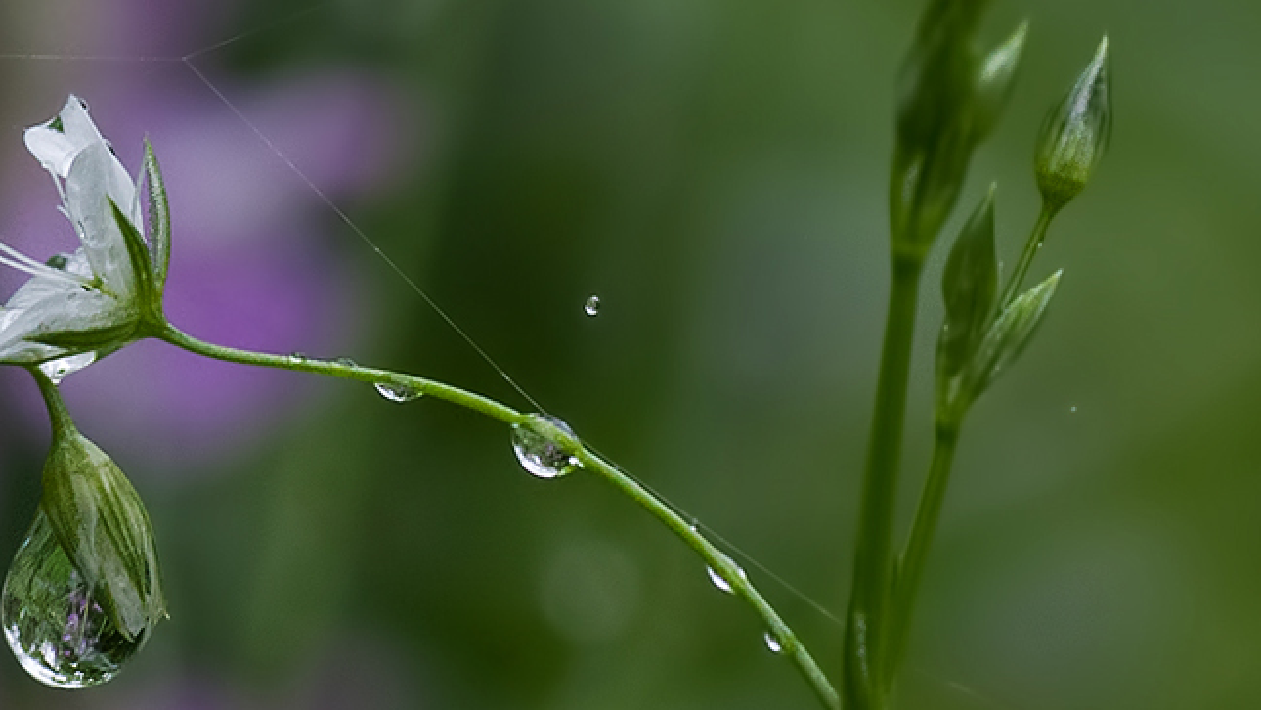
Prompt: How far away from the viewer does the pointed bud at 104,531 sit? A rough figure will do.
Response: Somewhere near 0.06 m.

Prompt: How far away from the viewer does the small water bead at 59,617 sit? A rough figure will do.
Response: Somewhere near 0.06 m.

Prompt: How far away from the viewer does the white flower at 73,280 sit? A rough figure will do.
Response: Somewhere near 0.06 m.

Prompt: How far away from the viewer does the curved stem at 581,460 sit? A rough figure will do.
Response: Somewhere near 0.05 m.

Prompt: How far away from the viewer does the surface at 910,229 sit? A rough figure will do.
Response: Somewhere near 0.05 m.

